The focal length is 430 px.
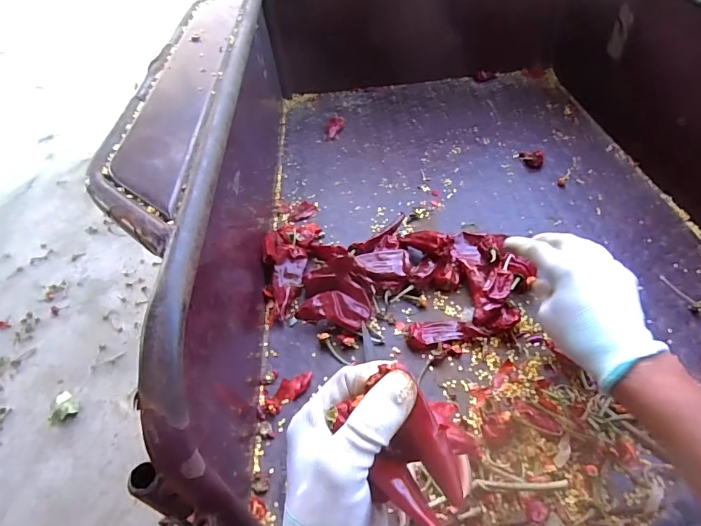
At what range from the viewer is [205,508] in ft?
0.814

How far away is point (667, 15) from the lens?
0.504 m

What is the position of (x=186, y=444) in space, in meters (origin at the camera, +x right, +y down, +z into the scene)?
(-0.082, 0.091, 0.220)

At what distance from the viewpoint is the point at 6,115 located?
179.0cm

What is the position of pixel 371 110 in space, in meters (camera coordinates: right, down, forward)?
(0.040, -0.285, 0.808)

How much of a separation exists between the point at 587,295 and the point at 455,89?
2.015ft

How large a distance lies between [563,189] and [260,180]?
0.461 meters

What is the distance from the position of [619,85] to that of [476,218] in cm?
31.6

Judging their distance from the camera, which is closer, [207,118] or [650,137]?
[207,118]

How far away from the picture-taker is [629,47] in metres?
0.590

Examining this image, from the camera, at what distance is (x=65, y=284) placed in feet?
3.700

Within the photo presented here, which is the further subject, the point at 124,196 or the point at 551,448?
the point at 551,448

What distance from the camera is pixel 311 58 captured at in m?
0.838

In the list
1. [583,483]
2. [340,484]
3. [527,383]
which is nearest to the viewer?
[340,484]

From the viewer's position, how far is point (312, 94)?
87.1cm

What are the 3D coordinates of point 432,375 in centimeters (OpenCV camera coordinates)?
(8.2, 11.2, 42.9)

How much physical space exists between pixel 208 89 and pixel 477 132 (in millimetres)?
478

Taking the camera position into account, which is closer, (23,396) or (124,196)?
(124,196)

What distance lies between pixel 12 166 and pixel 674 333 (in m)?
1.793

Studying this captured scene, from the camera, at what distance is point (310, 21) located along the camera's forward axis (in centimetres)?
79.3

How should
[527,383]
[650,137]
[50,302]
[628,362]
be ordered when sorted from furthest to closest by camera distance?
[50,302]
[650,137]
[527,383]
[628,362]

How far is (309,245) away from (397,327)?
15.8cm

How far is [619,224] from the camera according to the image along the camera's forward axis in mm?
540
